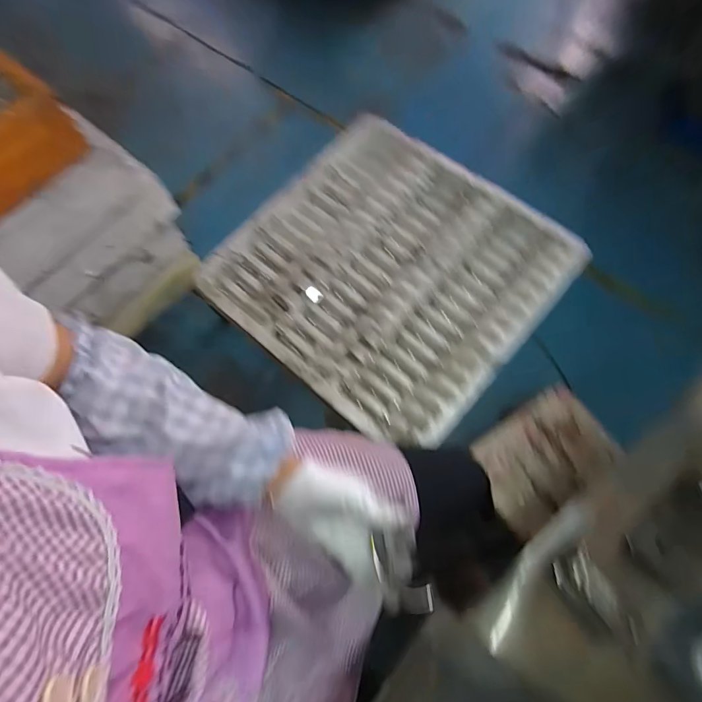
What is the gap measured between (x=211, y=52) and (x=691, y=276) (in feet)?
7.28

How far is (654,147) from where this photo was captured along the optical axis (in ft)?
3.70

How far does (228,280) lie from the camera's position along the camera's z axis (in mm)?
839

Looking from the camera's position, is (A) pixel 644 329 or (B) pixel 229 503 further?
(A) pixel 644 329

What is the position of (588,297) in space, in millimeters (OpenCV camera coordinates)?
(756, -171, 1345)

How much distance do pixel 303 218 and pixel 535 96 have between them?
1629 millimetres

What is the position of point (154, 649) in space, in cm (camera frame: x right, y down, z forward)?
(-13.4, 20.3, 28.7)

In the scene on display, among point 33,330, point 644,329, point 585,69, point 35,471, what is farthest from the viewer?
point 585,69

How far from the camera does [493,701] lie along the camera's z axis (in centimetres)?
38.7

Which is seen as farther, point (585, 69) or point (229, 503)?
point (585, 69)

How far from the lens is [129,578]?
0.856ft

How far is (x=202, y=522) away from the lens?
0.40 m

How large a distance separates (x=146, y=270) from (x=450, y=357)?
576mm

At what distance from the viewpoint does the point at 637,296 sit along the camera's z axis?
1.28m

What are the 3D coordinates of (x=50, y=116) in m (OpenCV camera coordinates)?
(-0.363, -0.283, 0.510)

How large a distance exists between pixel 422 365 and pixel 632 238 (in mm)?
919

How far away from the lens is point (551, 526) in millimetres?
428

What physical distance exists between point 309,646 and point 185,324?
0.99 m

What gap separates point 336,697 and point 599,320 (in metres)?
1.24

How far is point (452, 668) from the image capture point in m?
0.40

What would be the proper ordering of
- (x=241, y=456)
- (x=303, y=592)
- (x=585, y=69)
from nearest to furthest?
(x=241, y=456) < (x=303, y=592) < (x=585, y=69)

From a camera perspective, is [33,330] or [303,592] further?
[303,592]

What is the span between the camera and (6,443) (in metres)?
0.22
